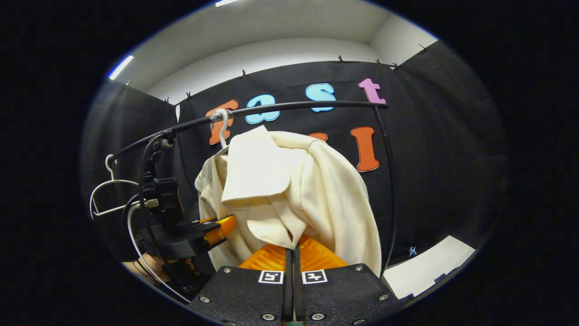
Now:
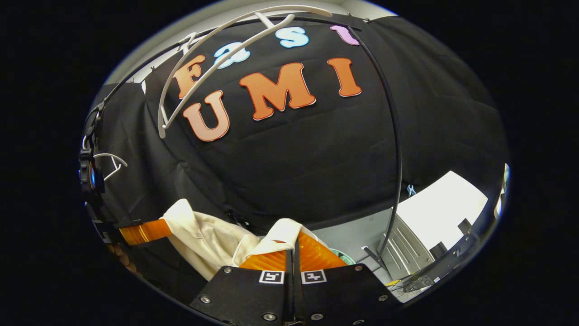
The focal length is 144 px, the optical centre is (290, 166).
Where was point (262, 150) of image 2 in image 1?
hidden
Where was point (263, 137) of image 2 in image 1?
hidden
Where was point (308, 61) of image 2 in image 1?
[333, 131]
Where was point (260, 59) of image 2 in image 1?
[289, 123]
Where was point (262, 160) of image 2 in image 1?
hidden
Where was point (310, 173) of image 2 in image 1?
hidden
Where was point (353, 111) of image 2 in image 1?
[367, 184]
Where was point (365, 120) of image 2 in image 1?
[377, 193]
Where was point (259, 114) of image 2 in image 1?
hidden
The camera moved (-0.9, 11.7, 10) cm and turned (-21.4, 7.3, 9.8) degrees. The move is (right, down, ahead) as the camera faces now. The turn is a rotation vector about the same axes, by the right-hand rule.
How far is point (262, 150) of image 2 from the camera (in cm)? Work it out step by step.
Same point in image 1: hidden, so can't triangulate
Depth: about 87.8 cm
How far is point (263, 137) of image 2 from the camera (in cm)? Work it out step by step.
Same point in image 1: hidden, so can't triangulate
Depth: about 84.0 cm
